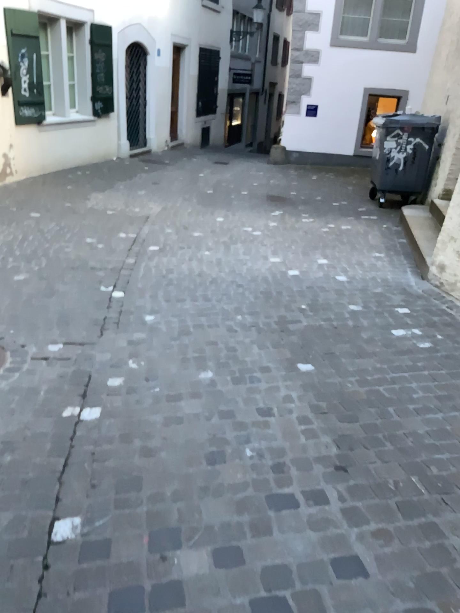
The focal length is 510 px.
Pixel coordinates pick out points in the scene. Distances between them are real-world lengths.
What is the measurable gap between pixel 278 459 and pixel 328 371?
2.93 ft

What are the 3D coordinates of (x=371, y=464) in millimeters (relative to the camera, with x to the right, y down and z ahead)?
(573, 664, 2061)

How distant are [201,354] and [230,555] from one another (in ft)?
5.17

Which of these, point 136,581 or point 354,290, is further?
point 354,290

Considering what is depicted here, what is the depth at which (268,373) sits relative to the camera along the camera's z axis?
2.87m

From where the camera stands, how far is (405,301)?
4.02 meters

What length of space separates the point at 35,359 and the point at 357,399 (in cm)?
183

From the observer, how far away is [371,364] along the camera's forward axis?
296cm

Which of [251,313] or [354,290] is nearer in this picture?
[251,313]

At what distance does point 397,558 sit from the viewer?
1613 millimetres

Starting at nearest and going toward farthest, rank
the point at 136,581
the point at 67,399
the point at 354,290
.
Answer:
the point at 136,581 < the point at 67,399 < the point at 354,290

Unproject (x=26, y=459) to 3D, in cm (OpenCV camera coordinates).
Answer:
(-83, 65, 209)

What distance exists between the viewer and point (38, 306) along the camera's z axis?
3.81m

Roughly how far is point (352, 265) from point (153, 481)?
3.49m

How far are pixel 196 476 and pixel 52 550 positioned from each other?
58 centimetres

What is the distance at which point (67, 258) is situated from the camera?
4984 mm

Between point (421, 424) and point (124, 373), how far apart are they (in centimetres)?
157

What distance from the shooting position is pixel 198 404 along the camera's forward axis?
255 centimetres

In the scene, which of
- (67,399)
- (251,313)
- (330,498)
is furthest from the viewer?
(251,313)

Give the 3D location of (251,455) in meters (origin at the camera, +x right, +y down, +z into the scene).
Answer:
(0.09, 0.65, 2.14)

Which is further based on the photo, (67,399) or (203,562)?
(67,399)

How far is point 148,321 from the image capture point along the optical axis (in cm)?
363

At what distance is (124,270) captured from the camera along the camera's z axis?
15.5ft
